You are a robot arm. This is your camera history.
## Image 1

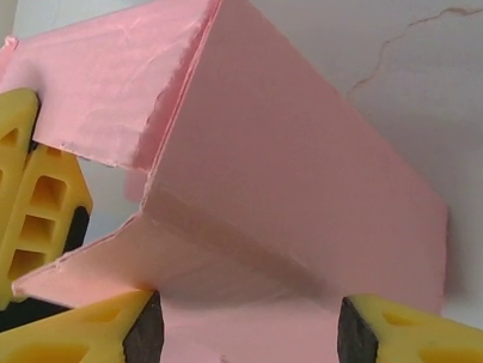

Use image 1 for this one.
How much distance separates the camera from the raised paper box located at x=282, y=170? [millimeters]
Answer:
Close to 91 millimeters.
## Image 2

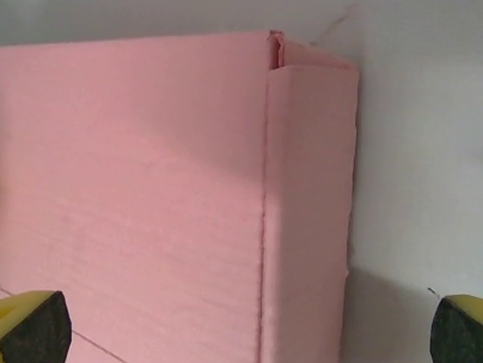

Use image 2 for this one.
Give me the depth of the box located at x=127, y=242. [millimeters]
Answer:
147 millimeters from the camera.
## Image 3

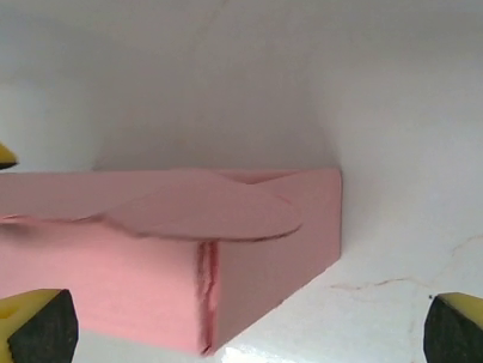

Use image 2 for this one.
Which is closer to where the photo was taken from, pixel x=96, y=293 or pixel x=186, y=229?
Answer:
Pixel x=186, y=229, it seems.
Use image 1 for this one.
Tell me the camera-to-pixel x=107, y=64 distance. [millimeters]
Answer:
It's about 107 millimeters away.
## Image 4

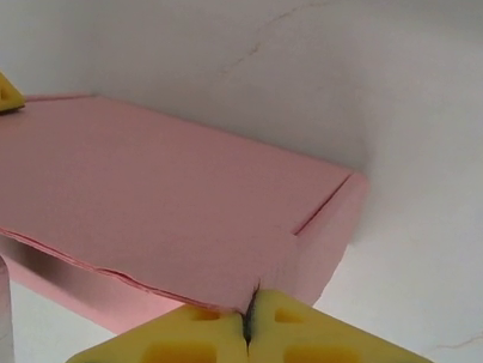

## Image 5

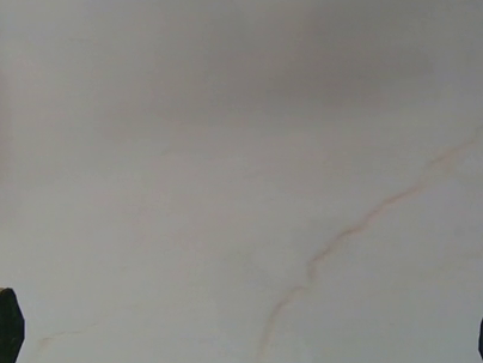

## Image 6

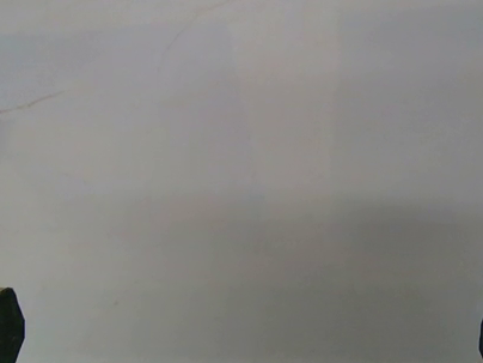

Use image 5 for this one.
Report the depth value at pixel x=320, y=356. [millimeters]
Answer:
Close to 218 millimeters.
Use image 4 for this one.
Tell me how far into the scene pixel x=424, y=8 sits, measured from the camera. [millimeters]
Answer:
Its depth is about 197 millimeters.
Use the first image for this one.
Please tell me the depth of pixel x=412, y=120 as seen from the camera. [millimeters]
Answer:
I'd estimate 154 millimeters.
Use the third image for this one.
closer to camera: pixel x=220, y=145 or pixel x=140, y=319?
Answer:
Pixel x=140, y=319 is in front.
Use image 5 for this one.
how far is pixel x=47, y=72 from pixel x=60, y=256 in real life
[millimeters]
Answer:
approx 103 millimeters
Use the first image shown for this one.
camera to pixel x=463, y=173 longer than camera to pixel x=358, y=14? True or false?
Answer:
false
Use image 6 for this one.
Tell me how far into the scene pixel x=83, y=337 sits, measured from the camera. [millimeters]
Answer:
Around 208 millimeters.
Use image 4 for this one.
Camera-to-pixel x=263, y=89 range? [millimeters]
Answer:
The depth is 224 millimeters.
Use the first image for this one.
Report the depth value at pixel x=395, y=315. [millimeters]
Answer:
81 millimeters from the camera.
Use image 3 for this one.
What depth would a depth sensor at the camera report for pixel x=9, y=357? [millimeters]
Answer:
Approximately 72 millimeters.
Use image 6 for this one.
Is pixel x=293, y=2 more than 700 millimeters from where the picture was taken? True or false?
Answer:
false
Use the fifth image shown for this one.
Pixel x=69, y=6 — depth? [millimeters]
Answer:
Close to 264 millimeters.
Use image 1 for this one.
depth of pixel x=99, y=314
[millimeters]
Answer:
That's 81 millimeters.
